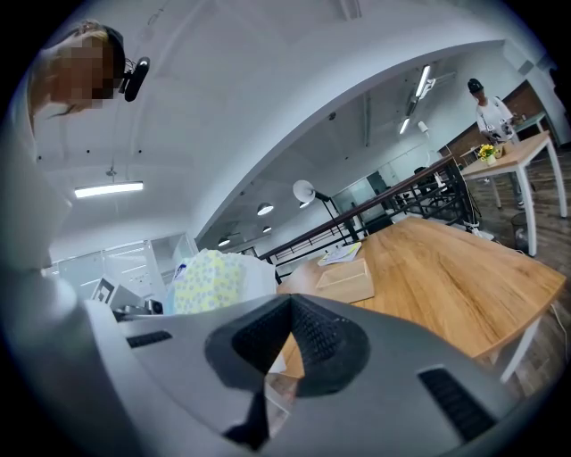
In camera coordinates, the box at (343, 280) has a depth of 0.4 meters.
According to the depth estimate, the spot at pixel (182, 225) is 2.9 meters from the camera.
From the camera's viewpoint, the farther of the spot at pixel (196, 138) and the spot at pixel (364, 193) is the spot at pixel (364, 193).
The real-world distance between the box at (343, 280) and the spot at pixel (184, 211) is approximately 4.1 meters.
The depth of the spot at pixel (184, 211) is 3.1 meters.
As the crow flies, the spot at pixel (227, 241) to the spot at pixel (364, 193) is 6.4 meters.
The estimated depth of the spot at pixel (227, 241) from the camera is 5.4 meters.
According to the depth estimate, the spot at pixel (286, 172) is 4.8 meters from the camera.
